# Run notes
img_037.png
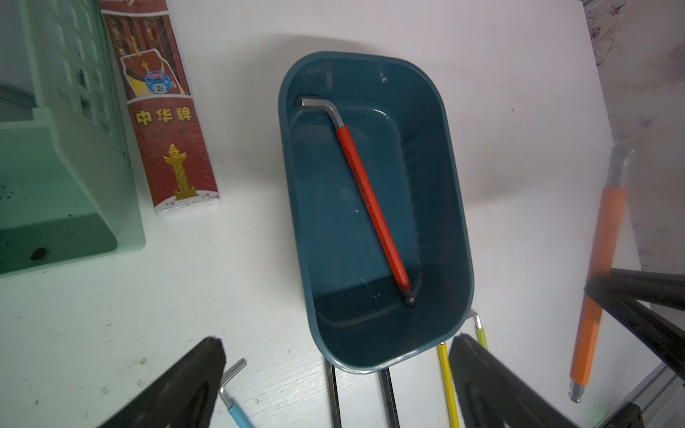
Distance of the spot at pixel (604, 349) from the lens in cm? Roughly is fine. 41 centimeters
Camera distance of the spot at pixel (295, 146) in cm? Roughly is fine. 25 centimeters
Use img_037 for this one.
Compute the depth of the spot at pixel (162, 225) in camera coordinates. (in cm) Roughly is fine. 20 centimeters
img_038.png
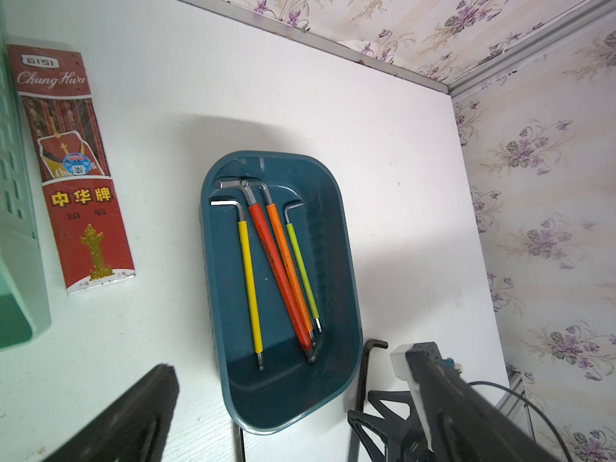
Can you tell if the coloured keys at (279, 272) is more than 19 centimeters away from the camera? Yes
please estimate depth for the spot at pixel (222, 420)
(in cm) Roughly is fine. 27 centimeters
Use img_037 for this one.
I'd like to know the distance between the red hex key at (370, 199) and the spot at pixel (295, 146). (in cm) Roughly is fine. 10 centimeters
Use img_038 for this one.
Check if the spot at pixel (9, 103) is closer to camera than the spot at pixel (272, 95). Yes
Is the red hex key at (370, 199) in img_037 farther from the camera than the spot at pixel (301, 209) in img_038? No
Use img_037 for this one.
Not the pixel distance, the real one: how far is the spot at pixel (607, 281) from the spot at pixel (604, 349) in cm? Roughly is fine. 39 centimeters
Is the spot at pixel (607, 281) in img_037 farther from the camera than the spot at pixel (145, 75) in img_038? No
